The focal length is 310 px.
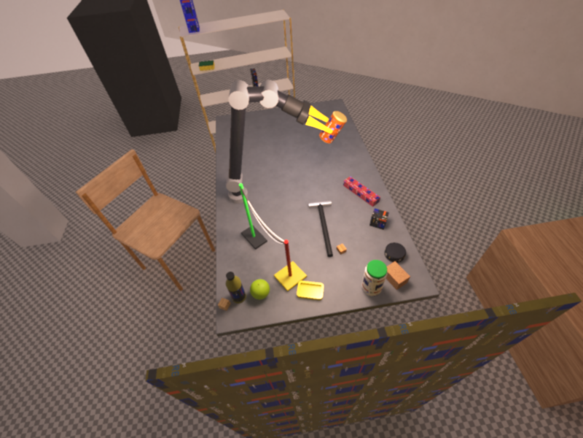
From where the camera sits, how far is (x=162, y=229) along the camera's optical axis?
6.713 feet

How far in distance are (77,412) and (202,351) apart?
29.41 inches

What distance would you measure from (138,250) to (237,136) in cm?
111.9

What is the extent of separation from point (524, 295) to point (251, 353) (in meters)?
1.716

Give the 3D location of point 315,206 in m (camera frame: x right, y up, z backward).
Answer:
(0.115, 0.059, -1.525)

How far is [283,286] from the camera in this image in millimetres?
1266

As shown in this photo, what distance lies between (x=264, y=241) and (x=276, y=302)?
294 mm

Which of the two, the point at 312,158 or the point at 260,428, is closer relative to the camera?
the point at 260,428

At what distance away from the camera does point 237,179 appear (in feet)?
4.886

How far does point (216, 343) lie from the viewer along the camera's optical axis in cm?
201.5

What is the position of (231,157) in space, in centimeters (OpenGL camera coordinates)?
(-26.7, 27.4, -139.1)

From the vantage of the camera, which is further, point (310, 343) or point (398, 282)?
point (398, 282)

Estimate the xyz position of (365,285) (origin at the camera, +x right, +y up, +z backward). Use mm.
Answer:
(282, -252, -1195)

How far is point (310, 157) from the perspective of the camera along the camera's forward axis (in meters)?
1.783

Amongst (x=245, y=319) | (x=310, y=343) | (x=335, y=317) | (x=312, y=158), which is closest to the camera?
(x=310, y=343)

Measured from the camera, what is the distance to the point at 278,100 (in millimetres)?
1226

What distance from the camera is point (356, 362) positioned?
73.9cm

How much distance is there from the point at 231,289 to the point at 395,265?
64.9 cm

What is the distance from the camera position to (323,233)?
55.79 inches

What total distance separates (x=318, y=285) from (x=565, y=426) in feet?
5.251

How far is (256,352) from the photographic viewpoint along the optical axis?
2.037 ft

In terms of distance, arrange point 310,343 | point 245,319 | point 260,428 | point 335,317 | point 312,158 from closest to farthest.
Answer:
point 310,343 → point 245,319 → point 260,428 → point 312,158 → point 335,317

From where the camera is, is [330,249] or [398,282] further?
[330,249]
